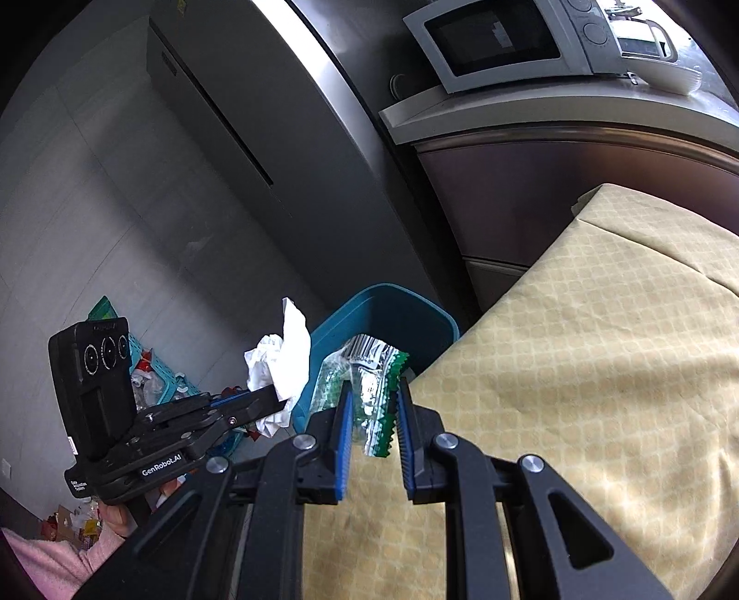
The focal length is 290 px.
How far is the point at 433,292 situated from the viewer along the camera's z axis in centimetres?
75.8

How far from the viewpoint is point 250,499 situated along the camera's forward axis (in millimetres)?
62

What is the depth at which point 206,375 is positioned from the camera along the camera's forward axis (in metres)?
1.304

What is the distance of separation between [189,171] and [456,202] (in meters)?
1.195

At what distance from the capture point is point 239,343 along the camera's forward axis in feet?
4.548

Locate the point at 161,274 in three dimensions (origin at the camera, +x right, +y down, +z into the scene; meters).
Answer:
(-0.985, -0.213, 1.049)

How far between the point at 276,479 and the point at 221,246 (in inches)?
55.01

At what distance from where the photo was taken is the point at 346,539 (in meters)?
0.131

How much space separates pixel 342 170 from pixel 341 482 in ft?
2.129

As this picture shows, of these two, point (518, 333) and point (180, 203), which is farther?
point (180, 203)

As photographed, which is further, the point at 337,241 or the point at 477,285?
the point at 337,241

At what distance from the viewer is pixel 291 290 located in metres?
1.489

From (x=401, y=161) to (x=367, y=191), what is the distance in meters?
0.105

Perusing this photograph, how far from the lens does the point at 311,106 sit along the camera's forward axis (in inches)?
17.93

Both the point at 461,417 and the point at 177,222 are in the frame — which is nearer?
the point at 461,417

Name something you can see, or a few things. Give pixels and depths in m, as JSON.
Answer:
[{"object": "tissue", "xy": [282, 364], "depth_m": 0.172}, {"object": "bin", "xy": [406, 314], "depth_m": 0.366}, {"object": "steel fridge", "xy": [258, 152], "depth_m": 0.727}]

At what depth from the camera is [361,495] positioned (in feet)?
0.483

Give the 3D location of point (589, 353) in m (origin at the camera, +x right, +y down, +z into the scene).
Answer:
(0.127, 0.020, 0.129)
